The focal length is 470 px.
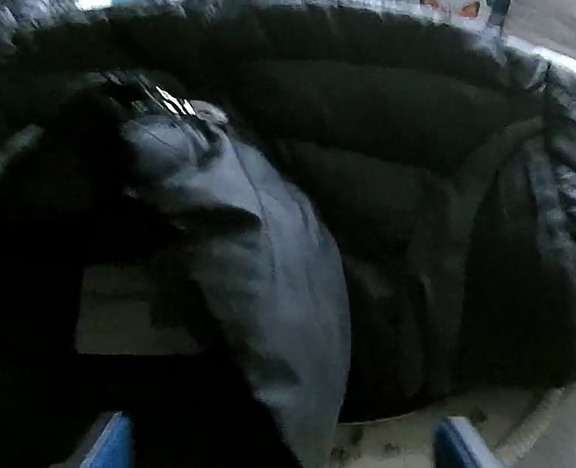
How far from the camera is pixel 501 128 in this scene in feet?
0.581

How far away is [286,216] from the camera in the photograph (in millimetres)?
139

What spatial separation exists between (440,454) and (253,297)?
0.194ft

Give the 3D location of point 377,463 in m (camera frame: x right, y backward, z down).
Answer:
(0.033, -0.156, 0.083)

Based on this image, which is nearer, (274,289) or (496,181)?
(274,289)

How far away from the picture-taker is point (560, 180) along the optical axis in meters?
0.166

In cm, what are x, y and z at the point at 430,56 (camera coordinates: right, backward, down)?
(6.2, -19.0, -7.9)

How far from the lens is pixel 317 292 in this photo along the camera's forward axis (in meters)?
0.135

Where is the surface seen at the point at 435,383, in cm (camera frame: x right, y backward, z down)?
(5.5, -16.3, 5.4)

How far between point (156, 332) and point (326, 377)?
2.75 inches

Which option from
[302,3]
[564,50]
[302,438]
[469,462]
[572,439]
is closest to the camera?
[469,462]

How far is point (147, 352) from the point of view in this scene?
160mm

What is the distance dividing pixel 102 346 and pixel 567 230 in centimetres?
17.8

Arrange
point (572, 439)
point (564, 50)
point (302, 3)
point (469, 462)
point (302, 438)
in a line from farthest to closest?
point (564, 50), point (302, 3), point (572, 439), point (302, 438), point (469, 462)

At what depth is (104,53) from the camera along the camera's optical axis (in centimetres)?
22.4

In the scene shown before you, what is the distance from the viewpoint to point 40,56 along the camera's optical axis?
0.748 ft

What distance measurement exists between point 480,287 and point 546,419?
0.229 ft

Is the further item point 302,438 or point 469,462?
point 302,438

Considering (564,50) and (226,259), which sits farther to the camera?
(564,50)

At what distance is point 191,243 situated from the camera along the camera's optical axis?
0.120m

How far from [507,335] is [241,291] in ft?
0.341

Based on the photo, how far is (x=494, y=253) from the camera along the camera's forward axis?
159 millimetres

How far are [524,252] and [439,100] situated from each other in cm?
7.1
